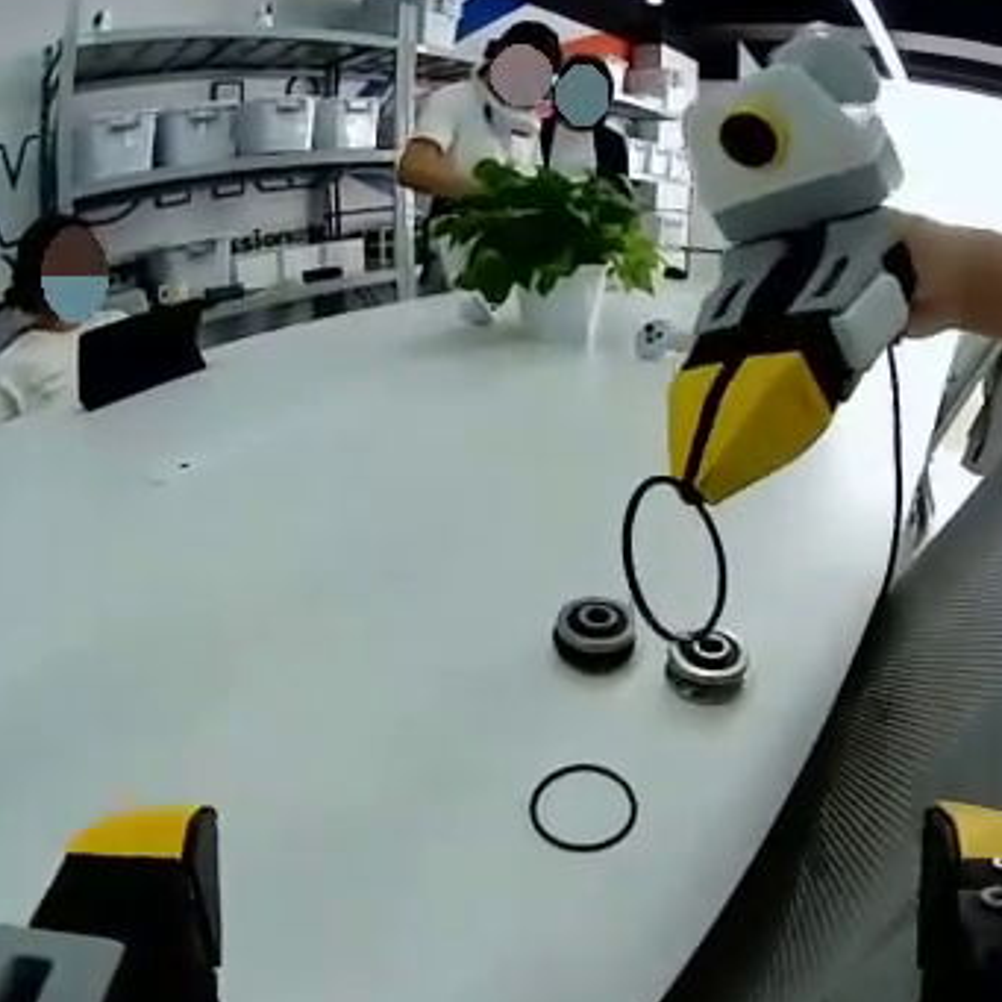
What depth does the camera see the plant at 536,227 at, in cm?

86.9 centimeters

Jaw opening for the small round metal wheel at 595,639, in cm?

4.1 centimeters

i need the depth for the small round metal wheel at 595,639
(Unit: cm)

31.3 centimeters

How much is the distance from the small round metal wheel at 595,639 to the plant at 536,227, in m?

0.765 meters

